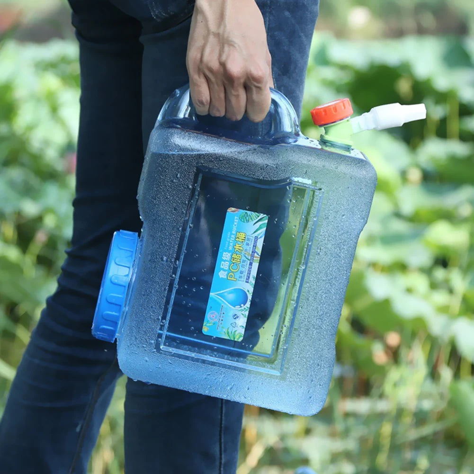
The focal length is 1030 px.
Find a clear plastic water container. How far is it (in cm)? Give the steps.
Position in the image: (237, 256)
Opposite edges: (199, 391), (284, 97)
Span in pixels = √((284 - 199)² + (391 - 97)²) = 306 px
Actual span ≈ 36.0 cm
Distance = focal length · actual span / span in pixels = 1030 · 36.0 / 306 = 121.2 cm
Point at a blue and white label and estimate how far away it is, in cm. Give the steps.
Position in the image: (234, 274)
Opposite edges: (222, 337), (248, 210)
Span in pixels = √((248 - 222)² + (337 - 210)²) = 130 px
Actual span ≈ 15.0 cm
Distance = focal length · actual span / span in pixels = 1030 · 15.0 / 130 = 118.8 cm
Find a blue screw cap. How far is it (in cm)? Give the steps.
Position in the image: (114, 285)
Opposite edges: (102, 339), (127, 230)
Span in pixels = √((127 - 102)² + (339 - 230)²) = 112 px
Actual span ≈ 13.0 cm
Distance = focal length · actual span / span in pixels = 1030 · 13.0 / 112 = 119.6 cm
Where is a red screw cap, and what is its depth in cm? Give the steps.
Position in the image: (332, 112)
Opposite edges: (312, 118), (352, 105)
Span in pixels = √((352 - 312)² + (118 - 105)²) = 42 px
Actual span ≈ 4.7 cm
Distance = focal length · actual span / span in pixels = 1030 · 4.7 / 42 = 115.3 cm
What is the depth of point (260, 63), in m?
1.070
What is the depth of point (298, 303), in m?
1.224
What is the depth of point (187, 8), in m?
1.115
